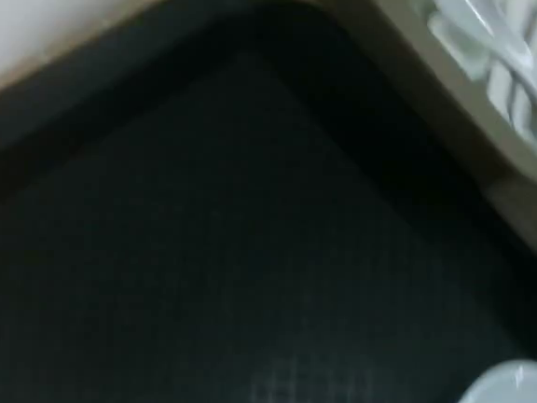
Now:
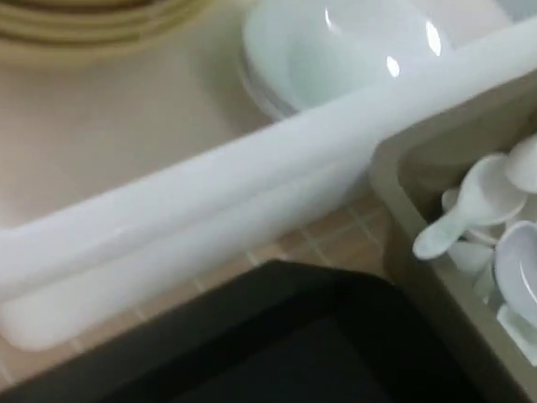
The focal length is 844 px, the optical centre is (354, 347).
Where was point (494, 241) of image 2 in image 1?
out of view
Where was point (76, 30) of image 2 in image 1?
out of view
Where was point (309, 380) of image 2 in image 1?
[236, 117]
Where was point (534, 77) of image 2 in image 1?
out of view
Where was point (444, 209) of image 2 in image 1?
out of view
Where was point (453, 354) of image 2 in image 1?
[385, 77]
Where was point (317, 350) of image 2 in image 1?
[241, 85]
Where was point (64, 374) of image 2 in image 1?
out of view
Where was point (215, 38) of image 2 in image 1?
out of view
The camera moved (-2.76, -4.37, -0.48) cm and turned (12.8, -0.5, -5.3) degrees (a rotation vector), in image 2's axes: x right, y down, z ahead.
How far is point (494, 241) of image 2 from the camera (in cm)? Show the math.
Match in image 1: out of view, so can't triangulate
Depth ≈ 52.6 cm
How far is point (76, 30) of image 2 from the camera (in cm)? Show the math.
Match in image 1: out of view, so can't triangulate
Depth ≈ 41.8 cm
